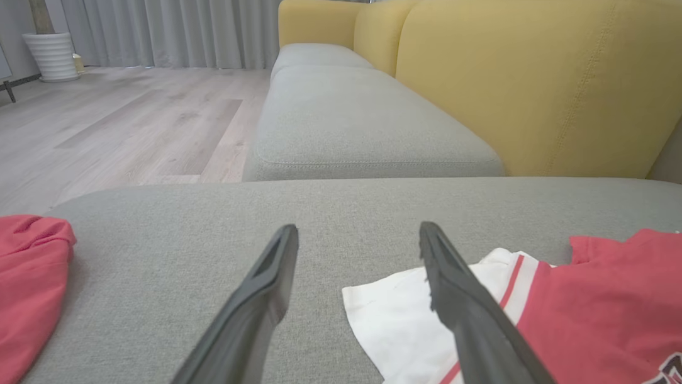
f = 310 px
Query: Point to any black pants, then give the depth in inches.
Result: The camera can't see the black pants from here.
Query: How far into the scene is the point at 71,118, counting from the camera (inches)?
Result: 71.4 inches.
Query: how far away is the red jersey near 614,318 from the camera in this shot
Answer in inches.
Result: 7.1 inches.
